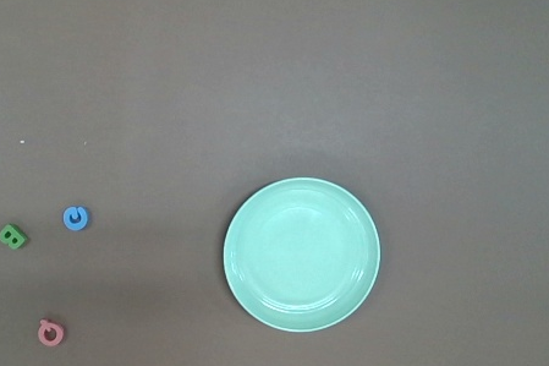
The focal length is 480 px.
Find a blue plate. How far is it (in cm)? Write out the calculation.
Location: (300, 249)
Edge pixels: (224, 254), (379, 254)
Apparent size = 379 − 224 = 155 px
Physical size ≈ 19.8 cm
Depth = focal length × physical size ÷ apparent size = 480 × 19.8 ÷ 155 = 61.3 cm
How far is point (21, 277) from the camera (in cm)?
63.0
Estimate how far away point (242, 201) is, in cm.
61.4
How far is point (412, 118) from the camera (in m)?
0.60
